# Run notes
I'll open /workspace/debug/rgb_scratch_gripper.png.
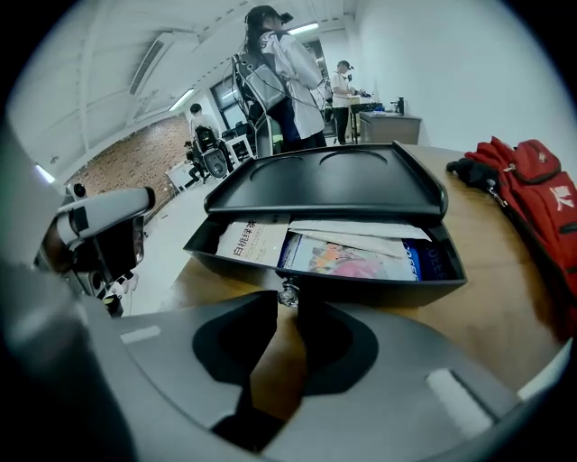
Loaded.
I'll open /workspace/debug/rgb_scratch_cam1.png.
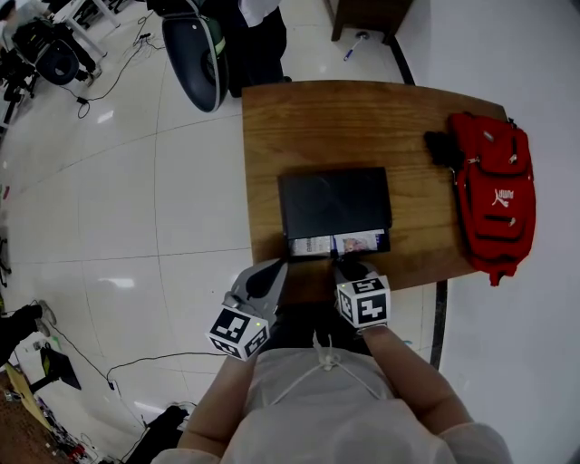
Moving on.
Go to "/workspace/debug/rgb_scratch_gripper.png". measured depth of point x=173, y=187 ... 365.9 centimetres
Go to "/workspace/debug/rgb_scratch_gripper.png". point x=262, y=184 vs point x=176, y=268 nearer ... Point x=262, y=184
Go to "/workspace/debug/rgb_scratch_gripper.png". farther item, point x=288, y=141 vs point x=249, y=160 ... Point x=288, y=141
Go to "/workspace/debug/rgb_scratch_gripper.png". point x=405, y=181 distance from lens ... 10.4 centimetres
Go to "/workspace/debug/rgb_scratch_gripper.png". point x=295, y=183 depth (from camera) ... 14.7 centimetres
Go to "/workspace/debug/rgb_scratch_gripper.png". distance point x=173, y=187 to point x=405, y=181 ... 547.7 centimetres
